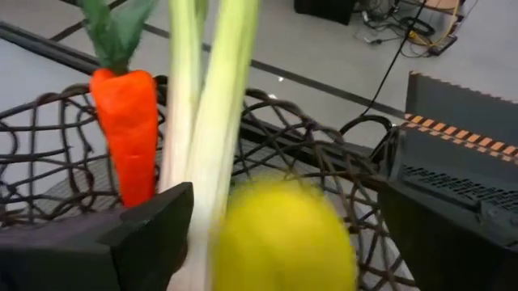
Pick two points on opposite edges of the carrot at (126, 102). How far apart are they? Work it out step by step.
Real span ≈ 3.3 cm
Edges: (95, 103), (155, 102)
Span in pixels = √((155 - 95)² + (103 - 102)²) = 60 px
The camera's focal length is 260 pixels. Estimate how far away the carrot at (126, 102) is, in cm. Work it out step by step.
Distance from the camera = focal length · real span / span in pixels = 260 · 3.3 / 60 = 14.3 cm
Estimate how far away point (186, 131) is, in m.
0.16
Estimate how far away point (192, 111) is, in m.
0.16
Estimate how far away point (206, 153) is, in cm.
15.4
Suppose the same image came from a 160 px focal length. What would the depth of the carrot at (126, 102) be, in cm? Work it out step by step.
Distance from the camera = focal length · real span / span in pixels = 160 · 3.3 / 60 = 8.8 cm
